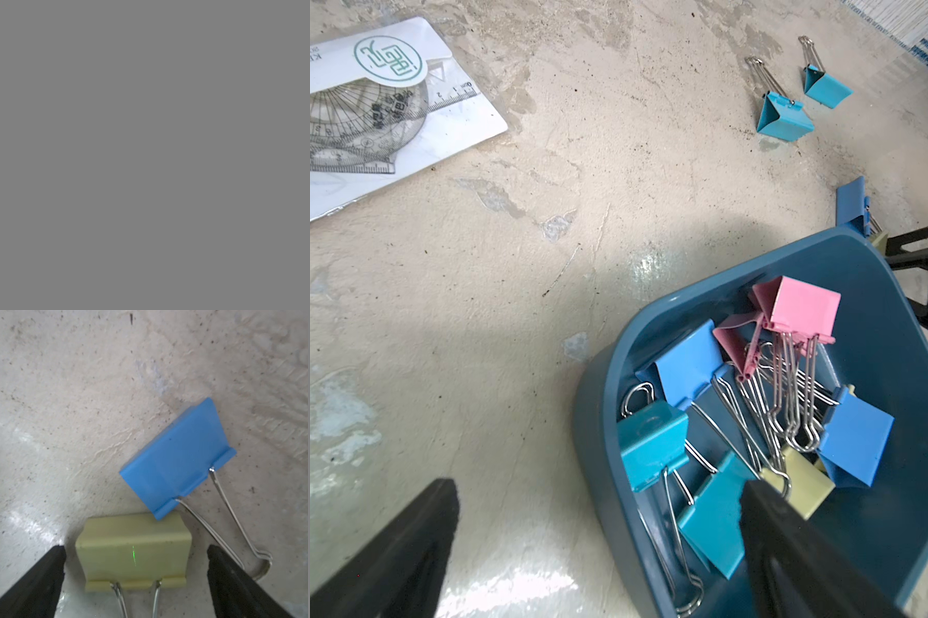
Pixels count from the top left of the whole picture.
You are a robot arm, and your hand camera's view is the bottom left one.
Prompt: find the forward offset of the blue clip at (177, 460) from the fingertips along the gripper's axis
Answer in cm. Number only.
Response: 1.4

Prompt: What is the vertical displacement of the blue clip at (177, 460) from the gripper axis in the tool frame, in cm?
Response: up 4.7

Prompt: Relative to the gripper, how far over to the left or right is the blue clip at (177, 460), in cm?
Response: right 1.9

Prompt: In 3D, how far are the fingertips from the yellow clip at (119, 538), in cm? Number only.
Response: 2.1

